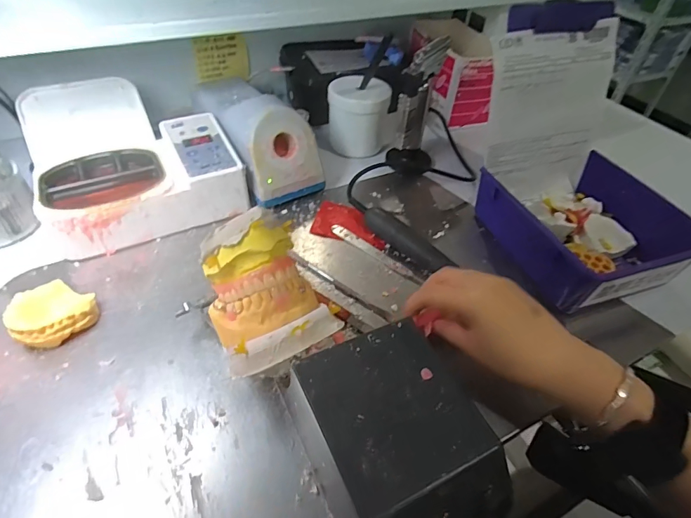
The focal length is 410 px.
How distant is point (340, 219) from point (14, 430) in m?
0.325

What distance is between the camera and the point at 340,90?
20.20 inches

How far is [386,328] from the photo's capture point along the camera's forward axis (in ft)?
0.846

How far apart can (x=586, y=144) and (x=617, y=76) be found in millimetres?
2198

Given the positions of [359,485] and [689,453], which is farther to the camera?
[689,453]

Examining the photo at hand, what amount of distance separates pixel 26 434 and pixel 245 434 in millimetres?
150

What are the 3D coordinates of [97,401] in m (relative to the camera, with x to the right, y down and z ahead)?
(-0.182, 0.105, 0.300)

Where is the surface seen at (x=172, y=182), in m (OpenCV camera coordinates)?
(-0.172, -0.076, 0.407)

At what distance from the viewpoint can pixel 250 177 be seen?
44.7 centimetres

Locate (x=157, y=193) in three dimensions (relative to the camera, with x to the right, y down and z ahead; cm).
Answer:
(-18.2, -6.4, 39.7)

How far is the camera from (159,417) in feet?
0.965

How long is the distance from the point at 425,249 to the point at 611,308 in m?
0.183

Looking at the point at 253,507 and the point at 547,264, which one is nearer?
the point at 253,507

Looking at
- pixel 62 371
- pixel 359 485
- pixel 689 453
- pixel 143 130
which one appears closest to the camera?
pixel 359 485

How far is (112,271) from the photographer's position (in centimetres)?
39.2

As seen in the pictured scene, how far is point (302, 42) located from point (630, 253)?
1.700ft

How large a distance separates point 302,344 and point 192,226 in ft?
0.809

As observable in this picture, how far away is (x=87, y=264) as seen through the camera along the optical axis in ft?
1.301

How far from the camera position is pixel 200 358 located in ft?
1.079

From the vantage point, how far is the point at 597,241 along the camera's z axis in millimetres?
432

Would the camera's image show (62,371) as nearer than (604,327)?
Yes

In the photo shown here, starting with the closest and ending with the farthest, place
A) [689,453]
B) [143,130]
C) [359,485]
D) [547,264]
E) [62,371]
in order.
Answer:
[359,485]
[689,453]
[62,371]
[547,264]
[143,130]

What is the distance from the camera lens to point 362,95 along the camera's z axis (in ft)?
1.670
